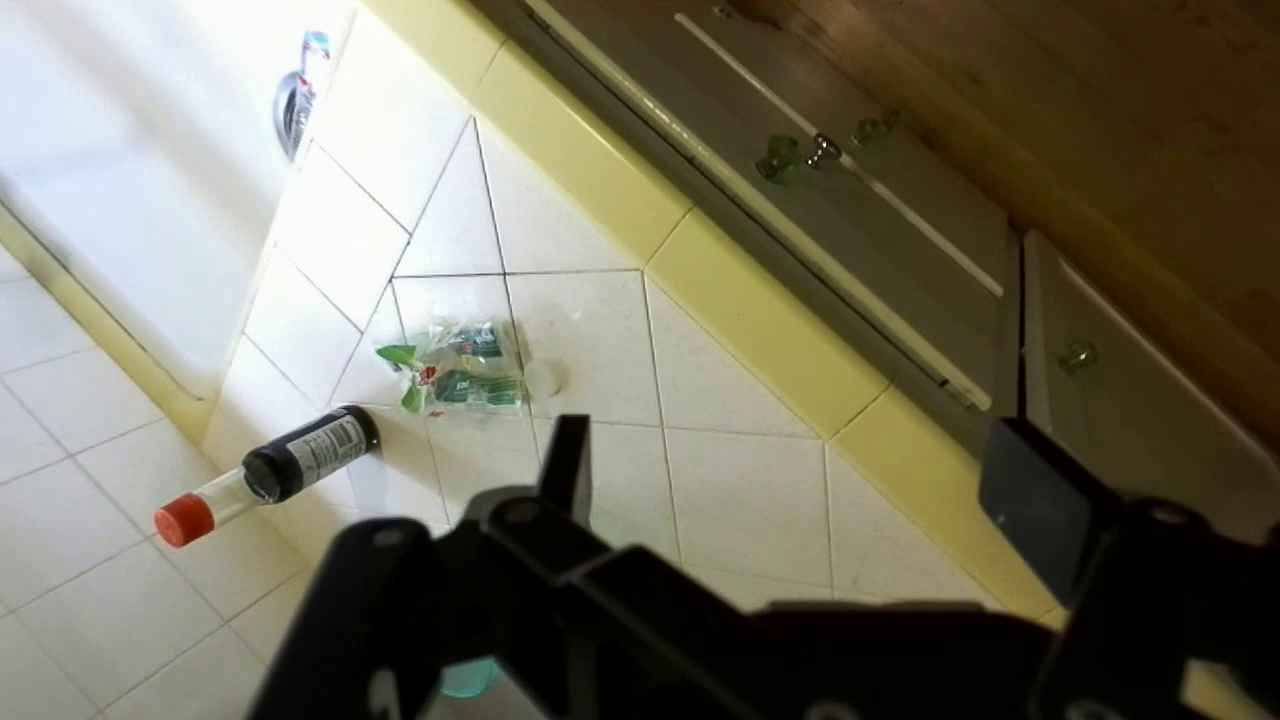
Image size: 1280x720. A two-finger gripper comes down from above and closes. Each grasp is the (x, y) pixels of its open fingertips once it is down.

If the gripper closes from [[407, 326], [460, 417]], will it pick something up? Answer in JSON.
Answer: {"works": true}

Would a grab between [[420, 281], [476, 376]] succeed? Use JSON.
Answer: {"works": false, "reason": "slips"}

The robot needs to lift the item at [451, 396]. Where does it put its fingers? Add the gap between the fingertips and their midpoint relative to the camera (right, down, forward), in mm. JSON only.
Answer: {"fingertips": [[411, 324], [460, 419]], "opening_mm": 82, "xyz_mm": [-161, 7, 565]}

